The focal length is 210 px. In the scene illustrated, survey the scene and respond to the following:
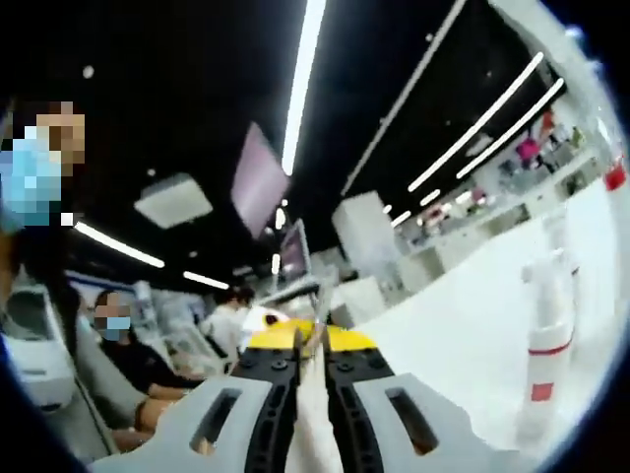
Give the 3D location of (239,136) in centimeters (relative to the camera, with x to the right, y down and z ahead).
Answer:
(-92.3, -124.8, 231.6)

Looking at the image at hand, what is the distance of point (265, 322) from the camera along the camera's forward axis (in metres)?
0.283

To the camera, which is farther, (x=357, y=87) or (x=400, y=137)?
(x=400, y=137)

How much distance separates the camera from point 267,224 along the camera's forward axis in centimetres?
102.5

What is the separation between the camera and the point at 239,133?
89.25 inches

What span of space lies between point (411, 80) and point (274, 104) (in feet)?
5.813

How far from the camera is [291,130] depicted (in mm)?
2151

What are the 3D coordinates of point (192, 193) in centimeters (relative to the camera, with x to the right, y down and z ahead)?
(-161.5, -56.2, 243.9)

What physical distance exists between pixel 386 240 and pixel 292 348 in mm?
4312

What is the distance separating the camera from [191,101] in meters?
1.546

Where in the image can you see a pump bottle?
[547, 335]

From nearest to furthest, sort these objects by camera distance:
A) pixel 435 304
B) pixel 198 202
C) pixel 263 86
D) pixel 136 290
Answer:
pixel 435 304
pixel 263 86
pixel 198 202
pixel 136 290

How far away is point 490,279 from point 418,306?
0.680 ft

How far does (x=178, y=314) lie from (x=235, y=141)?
15.262ft

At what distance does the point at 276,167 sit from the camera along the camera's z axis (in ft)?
2.575

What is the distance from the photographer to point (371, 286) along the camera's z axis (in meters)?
2.073

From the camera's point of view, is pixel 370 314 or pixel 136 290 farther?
pixel 136 290

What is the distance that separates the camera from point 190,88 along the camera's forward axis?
1.407m
